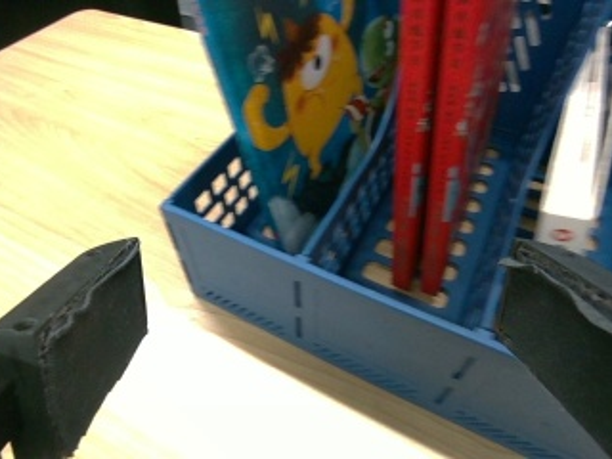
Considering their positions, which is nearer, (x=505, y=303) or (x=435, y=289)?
(x=505, y=303)

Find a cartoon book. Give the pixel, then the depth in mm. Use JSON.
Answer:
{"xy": [303, 106], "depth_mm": 234}

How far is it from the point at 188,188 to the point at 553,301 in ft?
0.64

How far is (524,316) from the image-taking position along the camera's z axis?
88 mm

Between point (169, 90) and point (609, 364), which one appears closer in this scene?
point (609, 364)

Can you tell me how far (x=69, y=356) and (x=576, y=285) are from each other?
0.09 m

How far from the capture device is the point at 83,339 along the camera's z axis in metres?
0.07

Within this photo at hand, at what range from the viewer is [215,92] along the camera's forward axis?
0.45 m

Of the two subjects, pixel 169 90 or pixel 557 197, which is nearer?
pixel 557 197

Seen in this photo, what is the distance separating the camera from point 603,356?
68 mm

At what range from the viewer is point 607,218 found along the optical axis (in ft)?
1.05

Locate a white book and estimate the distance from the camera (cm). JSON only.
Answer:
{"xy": [584, 144], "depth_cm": 18.1}

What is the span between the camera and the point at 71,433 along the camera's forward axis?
0.209ft

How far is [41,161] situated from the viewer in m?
0.38

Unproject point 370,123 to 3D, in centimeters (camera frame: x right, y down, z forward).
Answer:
(4.7, -7.9, 31.0)

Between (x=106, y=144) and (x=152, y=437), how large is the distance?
0.28m

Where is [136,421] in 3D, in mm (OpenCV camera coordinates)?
(-97, 110, 232)

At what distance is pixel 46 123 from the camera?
0.42 metres

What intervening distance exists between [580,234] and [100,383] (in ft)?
0.53
